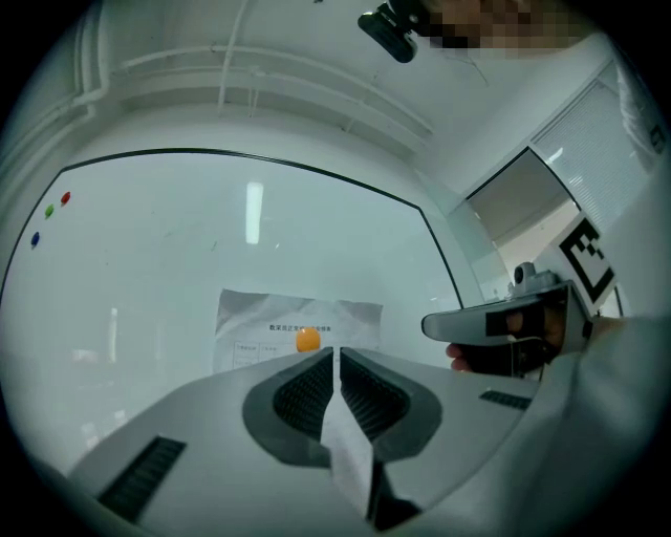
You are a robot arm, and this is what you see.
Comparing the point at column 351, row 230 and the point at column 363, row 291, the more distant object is the point at column 351, row 230.
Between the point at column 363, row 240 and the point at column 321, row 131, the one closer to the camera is the point at column 363, row 240.
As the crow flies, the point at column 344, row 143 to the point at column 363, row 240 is 151.7 cm.
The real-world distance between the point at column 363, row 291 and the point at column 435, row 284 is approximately 22.5 cm.
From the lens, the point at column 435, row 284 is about 34.8 cm away.
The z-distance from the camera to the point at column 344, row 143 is 128.8 cm.
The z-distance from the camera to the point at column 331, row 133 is 131.3 cm.
